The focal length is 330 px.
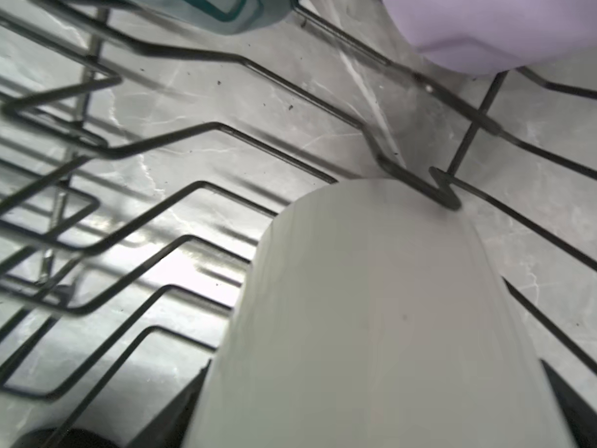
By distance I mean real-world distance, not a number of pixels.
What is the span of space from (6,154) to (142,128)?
6.3 cm

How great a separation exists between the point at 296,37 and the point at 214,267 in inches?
4.67

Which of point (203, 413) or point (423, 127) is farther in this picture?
point (423, 127)

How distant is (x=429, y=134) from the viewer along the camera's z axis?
14.9cm

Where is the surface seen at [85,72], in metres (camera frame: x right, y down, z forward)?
(-0.090, -0.063, 0.164)

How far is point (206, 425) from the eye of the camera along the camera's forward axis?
2.52 inches

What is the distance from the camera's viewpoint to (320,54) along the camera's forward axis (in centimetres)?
14.5

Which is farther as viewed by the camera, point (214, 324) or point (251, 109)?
point (214, 324)

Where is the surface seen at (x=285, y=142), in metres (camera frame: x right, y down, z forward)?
(-0.005, -0.037, 0.162)

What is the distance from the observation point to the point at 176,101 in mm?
162

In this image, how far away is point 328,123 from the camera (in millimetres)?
155

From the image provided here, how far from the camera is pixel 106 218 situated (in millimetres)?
191

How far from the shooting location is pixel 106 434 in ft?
0.819

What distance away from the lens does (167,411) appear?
3.25 inches

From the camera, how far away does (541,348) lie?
0.621 ft

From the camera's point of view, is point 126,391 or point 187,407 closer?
point 187,407

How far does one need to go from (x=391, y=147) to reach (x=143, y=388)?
0.199m

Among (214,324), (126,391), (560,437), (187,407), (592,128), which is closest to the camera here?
(560,437)

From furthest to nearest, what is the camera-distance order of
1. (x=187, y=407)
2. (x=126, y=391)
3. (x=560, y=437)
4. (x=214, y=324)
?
(x=126, y=391) → (x=214, y=324) → (x=187, y=407) → (x=560, y=437)

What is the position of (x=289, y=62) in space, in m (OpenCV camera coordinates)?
(-0.003, -0.069, 0.148)

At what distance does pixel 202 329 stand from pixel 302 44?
0.156 m

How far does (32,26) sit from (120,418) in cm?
20.5
